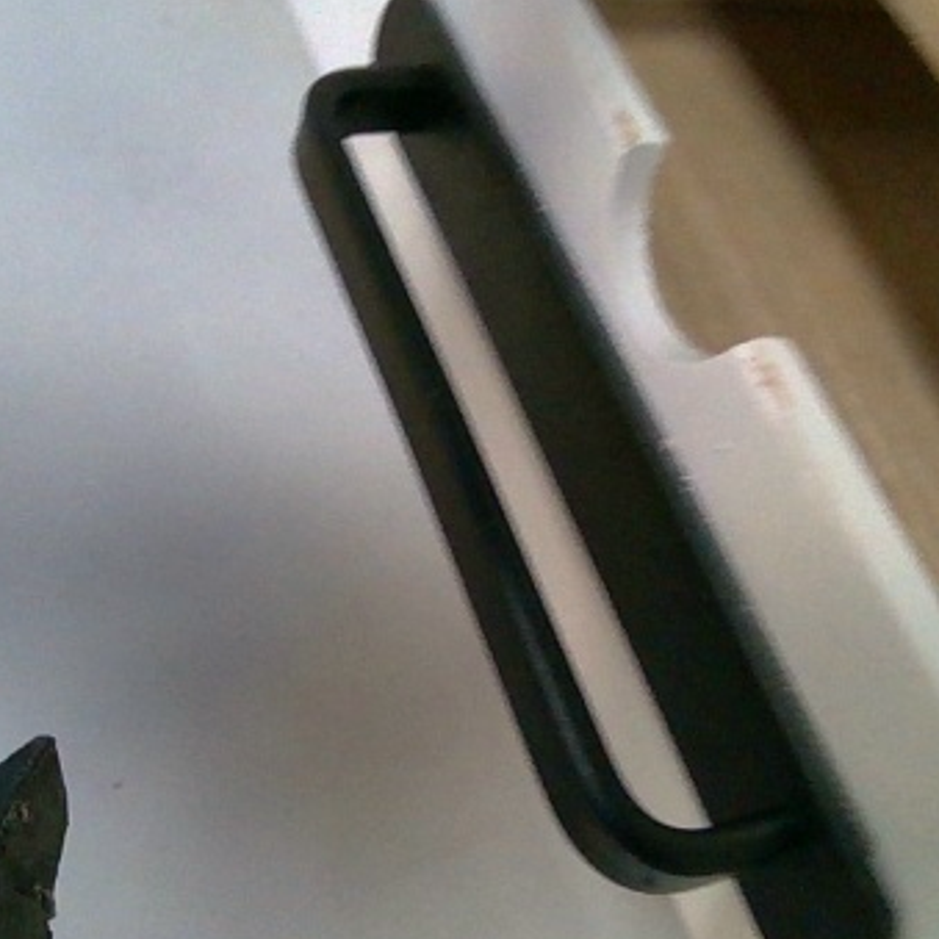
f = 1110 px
end effector lateral offset to the handle at pixel [563, 486] - Right 0.7in
the handle at pixel [563, 486] forward separation from fingertips along the approach axis - 3.8in
